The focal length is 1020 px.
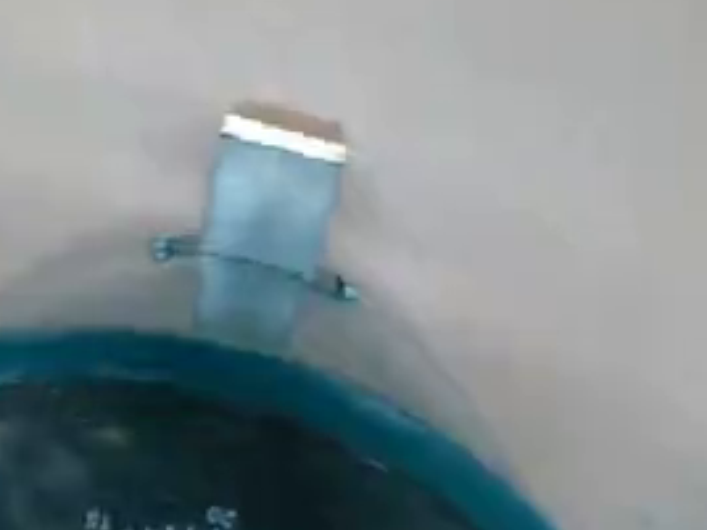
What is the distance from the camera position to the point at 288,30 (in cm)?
41.8

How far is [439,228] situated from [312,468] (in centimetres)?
27.2

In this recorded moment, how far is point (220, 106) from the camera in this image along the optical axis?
0.417 meters

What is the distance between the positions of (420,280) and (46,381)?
0.280m

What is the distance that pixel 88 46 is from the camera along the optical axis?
0.411m

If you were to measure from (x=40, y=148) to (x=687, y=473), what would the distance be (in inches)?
11.89

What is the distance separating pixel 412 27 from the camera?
1.385 feet

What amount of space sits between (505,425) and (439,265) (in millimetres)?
74

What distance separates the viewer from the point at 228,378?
0.162m

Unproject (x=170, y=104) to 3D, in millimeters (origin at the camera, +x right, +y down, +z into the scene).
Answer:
(-75, -65, 415)

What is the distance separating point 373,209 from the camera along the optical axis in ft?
1.395

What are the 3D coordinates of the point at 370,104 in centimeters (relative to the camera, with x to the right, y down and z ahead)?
(0.6, -6.4, 42.3)

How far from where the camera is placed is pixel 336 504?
164mm

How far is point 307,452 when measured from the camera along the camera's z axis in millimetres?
163

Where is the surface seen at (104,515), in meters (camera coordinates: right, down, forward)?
(-0.041, 0.041, 0.161)

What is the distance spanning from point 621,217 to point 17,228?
0.813 ft

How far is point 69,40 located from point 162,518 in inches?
11.58

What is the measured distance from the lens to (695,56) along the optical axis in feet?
1.420
